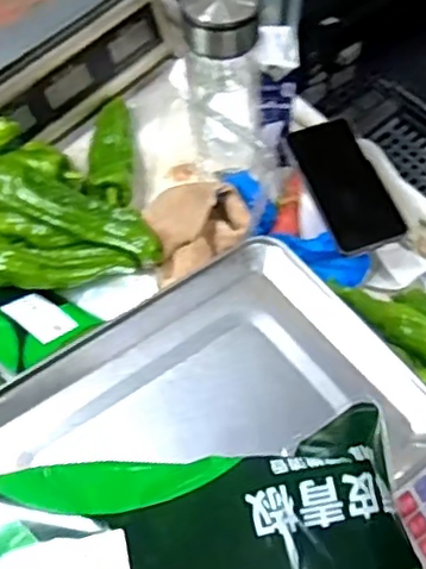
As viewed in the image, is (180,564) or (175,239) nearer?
(180,564)

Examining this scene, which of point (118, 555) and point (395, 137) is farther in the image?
point (395, 137)

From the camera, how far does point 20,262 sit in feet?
2.292

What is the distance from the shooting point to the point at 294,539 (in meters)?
0.320

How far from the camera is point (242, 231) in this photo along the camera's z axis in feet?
2.214

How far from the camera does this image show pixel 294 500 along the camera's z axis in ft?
1.082

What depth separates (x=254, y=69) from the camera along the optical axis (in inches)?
27.70

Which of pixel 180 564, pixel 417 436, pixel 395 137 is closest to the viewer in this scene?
pixel 180 564

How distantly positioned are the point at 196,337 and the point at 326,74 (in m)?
0.643

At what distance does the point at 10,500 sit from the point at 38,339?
0.353 metres

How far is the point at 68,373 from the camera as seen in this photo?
56.0 cm

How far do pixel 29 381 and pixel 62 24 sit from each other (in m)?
0.421

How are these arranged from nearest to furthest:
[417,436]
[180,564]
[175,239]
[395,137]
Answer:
[180,564] → [417,436] → [175,239] → [395,137]

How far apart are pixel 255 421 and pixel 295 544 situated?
23.2 cm

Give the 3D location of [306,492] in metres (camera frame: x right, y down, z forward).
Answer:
(0.044, 0.098, 0.333)

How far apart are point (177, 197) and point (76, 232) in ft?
0.326

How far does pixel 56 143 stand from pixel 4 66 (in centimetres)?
9.0

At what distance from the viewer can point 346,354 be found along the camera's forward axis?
0.564 metres

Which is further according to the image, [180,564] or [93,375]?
[93,375]

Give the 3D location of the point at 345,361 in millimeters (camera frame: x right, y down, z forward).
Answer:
(103, 60, 561)

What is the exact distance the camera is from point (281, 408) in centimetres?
54.8

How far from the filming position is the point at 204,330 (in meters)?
0.581

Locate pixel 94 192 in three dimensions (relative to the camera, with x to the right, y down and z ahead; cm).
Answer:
(-11.6, -8.7, 75.9)
